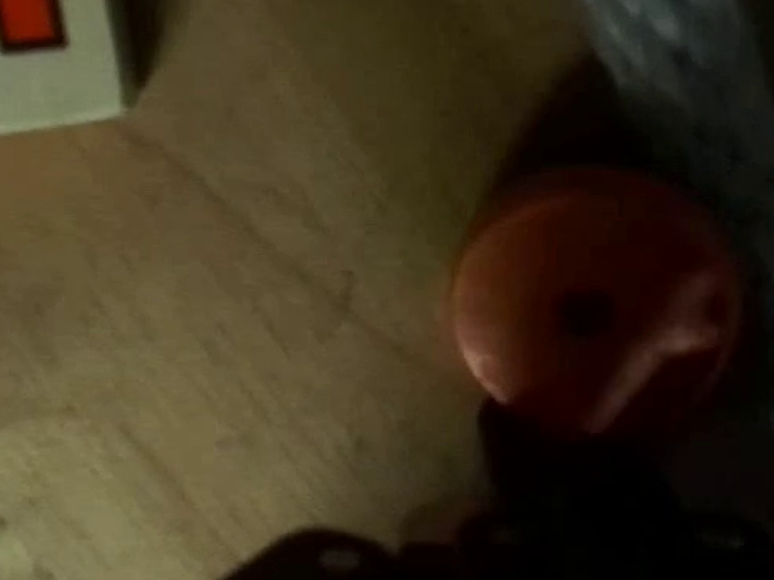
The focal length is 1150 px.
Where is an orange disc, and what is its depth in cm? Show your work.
Pixel: (593, 283)
Endpoints: (451, 300), (741, 300)
Apparent size = 741 - 451 = 290 px
Actual size: about 3.4 cm
Distance = focal length * actual size / apparent size = 1150 * 3.4 / 290 = 13.5 cm
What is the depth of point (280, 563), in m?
0.120
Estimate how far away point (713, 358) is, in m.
0.138
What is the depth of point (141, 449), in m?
0.168
